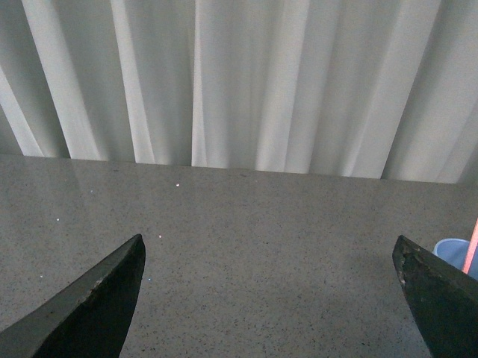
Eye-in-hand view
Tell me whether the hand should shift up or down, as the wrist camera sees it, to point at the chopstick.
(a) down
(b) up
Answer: a
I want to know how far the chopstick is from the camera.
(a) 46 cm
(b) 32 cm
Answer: b
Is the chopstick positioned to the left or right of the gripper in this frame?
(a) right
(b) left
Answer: a
